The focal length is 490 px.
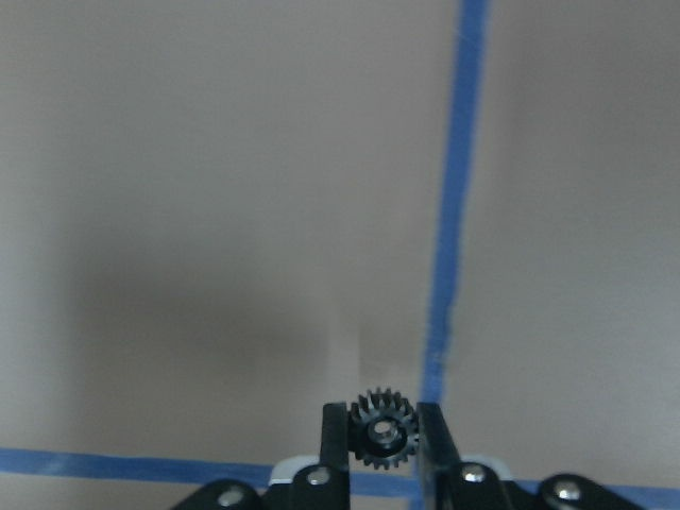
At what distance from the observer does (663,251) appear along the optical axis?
0.602ft

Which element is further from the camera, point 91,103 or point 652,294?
point 652,294

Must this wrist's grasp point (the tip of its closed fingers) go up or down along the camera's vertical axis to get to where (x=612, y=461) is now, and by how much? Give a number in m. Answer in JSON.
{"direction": "down", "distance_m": 0.025}

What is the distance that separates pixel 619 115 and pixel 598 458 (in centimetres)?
13.3

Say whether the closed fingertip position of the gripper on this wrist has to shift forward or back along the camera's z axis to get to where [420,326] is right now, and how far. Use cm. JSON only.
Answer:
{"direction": "forward", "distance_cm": 2.3}

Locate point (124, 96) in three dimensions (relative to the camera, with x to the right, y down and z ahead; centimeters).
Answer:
(-7.3, -5.4, 16.5)

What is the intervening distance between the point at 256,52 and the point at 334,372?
116 millimetres

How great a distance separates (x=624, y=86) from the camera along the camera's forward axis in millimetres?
173

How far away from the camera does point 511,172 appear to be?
17.6cm

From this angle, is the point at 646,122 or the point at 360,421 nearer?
the point at 360,421

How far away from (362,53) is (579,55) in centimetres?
7.5

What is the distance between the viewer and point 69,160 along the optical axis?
16.7 centimetres

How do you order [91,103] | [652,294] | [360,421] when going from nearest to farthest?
[360,421] < [91,103] < [652,294]

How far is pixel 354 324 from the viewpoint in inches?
7.17

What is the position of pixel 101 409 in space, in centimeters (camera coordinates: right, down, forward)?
(-9.0, 5.7, 18.3)

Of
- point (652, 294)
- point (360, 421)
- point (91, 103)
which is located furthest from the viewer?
point (652, 294)

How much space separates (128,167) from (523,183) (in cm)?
13.8

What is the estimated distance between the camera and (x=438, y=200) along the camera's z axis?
0.577 feet

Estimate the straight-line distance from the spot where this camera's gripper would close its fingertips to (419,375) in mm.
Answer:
34

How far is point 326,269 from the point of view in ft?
0.584

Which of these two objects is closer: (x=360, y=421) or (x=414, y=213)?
(x=360, y=421)

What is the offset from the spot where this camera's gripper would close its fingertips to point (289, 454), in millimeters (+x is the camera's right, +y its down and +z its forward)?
(-33, 18, 29)

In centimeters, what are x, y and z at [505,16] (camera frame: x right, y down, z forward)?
(5.5, -8.1, 16.7)

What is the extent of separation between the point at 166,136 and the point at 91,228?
0.137ft

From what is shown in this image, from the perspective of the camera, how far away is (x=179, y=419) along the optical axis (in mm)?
185

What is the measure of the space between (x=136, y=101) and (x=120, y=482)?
14.1 cm

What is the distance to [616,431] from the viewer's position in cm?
19.5
